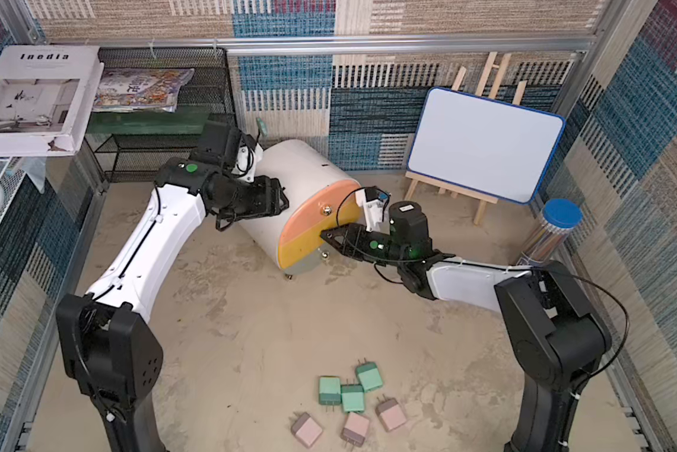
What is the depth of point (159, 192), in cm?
58.4
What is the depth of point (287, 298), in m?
1.000
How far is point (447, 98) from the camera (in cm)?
103.4
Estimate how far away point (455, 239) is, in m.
1.117
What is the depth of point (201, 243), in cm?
108.5
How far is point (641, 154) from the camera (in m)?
0.867
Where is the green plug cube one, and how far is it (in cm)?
(367, 374), 87.2 cm
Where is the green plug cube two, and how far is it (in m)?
(329, 392), 0.844 m
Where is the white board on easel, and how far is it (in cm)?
(494, 148), 99.4 cm
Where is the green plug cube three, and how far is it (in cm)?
(353, 395), 84.6 cm
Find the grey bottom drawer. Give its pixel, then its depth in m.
(310, 261), 0.934 m
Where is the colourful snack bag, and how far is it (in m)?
(117, 89), 0.857 m
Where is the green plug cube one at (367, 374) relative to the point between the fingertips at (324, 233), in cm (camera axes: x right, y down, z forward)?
7.9, 27.0, -6.5
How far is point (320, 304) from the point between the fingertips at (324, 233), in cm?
16.6
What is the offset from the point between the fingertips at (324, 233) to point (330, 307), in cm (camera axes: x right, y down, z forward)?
1.5, 16.3, 5.2
